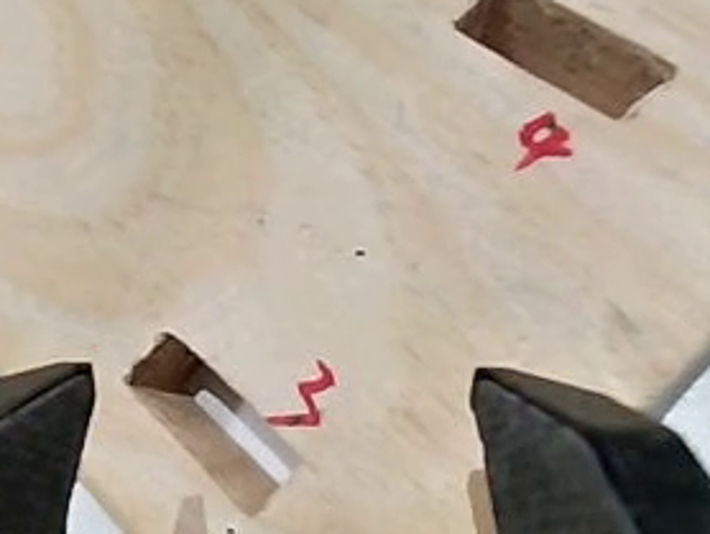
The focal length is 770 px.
Tell me how far into the scene the seat board at 315,118 sits, measured from the camera. In inches, please. Round it.
Answer:
Close to 6 inches.
Estimate the camera's range to point 386,159. In inches, please. Round it.
Answer:
It's roughly 6 inches from the lens.
How far is point 386,159 located from point 649,221? In inches, please. Round it.
Answer:
About 2 inches.
I'd like the distance from the camera to point 591,37. In inches, please. Round it.
Answer:
About 6 inches from the camera.
Compare point 39,489 with point 279,427: which one is closer to the camera?
Answer:
Looks like point 39,489.
